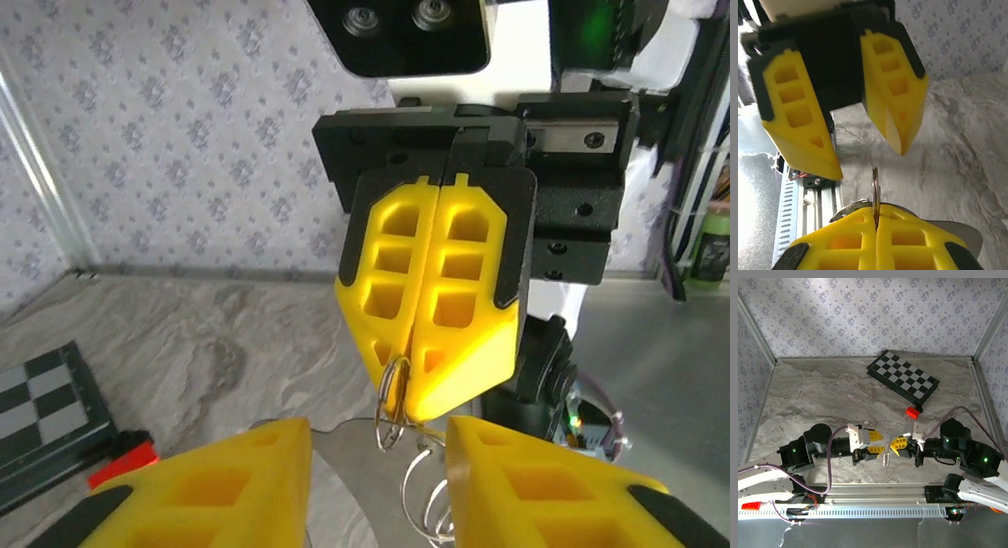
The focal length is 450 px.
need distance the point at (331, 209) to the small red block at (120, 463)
~0.458 metres
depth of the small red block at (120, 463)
~0.431 metres
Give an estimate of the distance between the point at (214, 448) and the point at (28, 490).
~0.505 metres
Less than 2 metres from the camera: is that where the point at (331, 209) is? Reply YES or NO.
YES
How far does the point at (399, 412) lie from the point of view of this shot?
~0.114 metres
